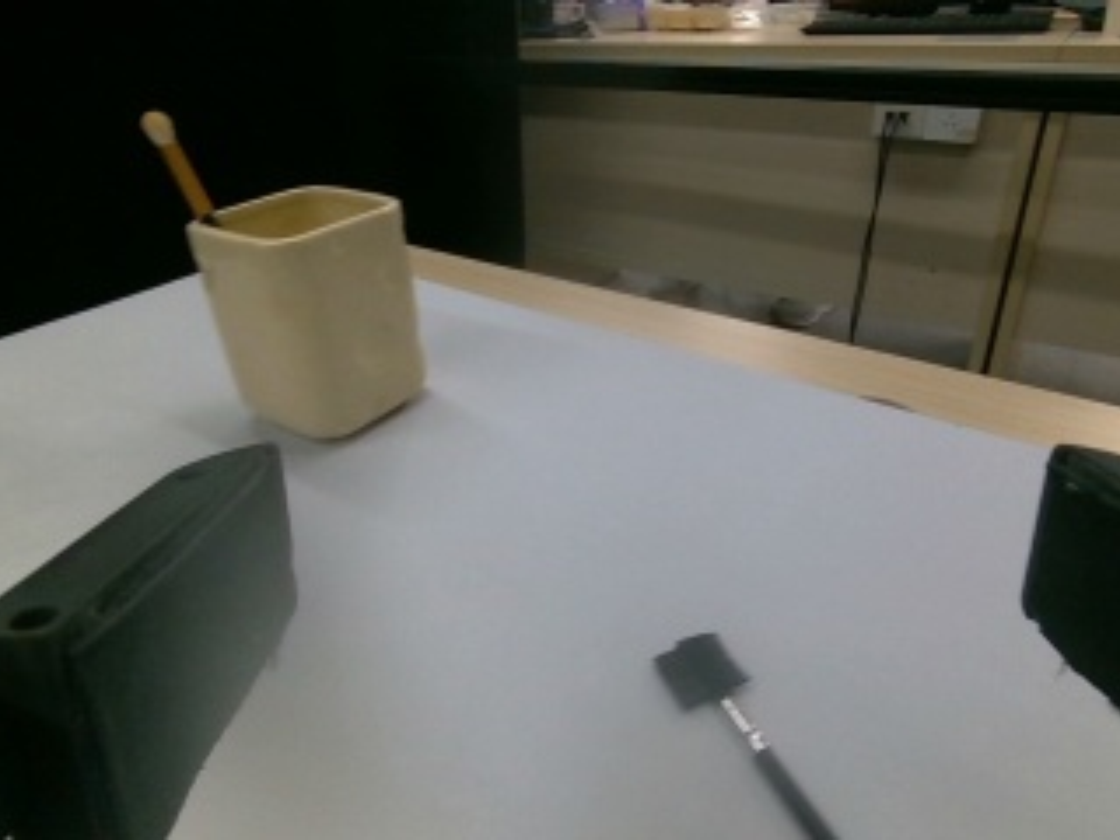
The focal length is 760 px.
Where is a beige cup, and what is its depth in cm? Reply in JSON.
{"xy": [302, 253], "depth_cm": 34.0}
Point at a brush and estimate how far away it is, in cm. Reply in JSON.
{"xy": [698, 670], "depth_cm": 25.4}
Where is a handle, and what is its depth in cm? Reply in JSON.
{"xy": [771, 764], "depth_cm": 22.3}
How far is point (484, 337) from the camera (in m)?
0.499
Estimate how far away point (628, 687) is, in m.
0.252
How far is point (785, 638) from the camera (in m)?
0.267
